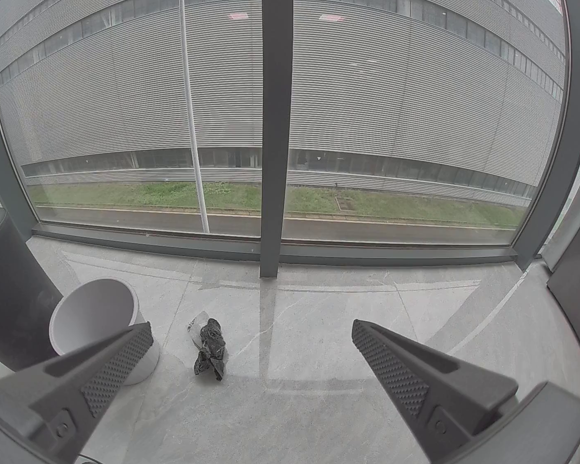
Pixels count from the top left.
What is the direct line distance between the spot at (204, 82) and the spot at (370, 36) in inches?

20.3

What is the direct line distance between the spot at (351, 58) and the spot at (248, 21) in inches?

12.3

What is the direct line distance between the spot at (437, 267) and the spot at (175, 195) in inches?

46.7

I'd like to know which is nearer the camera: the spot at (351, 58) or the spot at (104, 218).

spot at (351, 58)

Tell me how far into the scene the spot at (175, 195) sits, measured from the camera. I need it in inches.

29.6

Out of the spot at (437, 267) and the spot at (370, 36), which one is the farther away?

spot at (437, 267)

